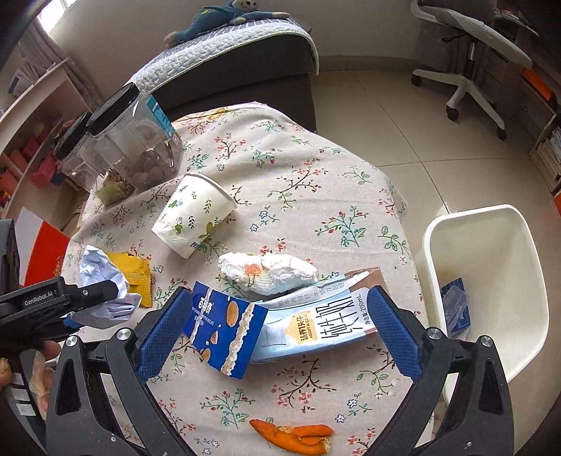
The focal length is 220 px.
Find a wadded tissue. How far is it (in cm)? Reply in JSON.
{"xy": [270, 272], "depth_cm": 17.7}
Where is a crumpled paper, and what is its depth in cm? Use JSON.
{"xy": [96, 266], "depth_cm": 15.6}
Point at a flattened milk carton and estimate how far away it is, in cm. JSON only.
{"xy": [323, 319], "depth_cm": 15.3}
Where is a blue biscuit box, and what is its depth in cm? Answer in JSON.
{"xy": [224, 333], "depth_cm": 13.2}
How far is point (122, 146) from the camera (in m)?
0.219
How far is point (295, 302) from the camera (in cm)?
16.5
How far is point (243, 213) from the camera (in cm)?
24.3
